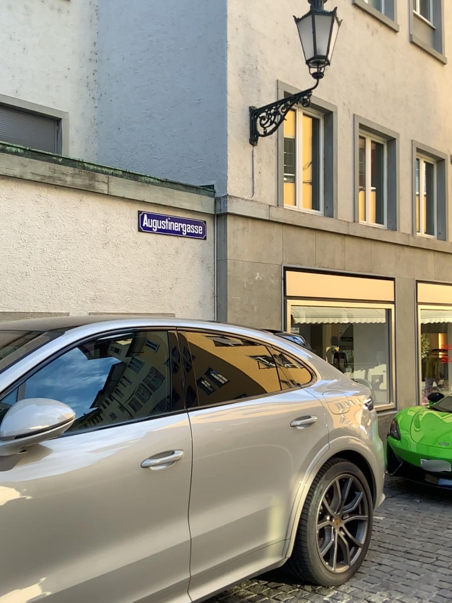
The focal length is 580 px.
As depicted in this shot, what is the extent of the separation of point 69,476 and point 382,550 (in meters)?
2.59

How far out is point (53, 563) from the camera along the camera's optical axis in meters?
2.23

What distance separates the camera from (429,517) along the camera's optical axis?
4.71 metres

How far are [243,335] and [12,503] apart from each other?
5.38ft

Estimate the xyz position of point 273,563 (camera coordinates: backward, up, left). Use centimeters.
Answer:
(-324, -145, -26)

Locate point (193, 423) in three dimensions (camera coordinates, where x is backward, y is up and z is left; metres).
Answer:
(-2.80, -0.59, 0.16)

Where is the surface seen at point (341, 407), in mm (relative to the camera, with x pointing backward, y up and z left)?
(-3651, -664, -726)

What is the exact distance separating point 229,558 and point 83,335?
1342mm

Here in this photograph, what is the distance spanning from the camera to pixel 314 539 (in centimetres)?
339

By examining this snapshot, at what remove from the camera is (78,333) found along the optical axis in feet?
8.81

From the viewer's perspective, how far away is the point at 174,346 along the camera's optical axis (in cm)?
301

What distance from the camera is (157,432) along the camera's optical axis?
265 cm

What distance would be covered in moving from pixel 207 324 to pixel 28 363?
107 centimetres

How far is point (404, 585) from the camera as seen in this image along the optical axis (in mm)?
3415

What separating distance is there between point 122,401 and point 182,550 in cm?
80

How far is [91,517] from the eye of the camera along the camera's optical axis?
2354 mm

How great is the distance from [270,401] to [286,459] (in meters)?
0.33

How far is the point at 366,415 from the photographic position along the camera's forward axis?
395cm
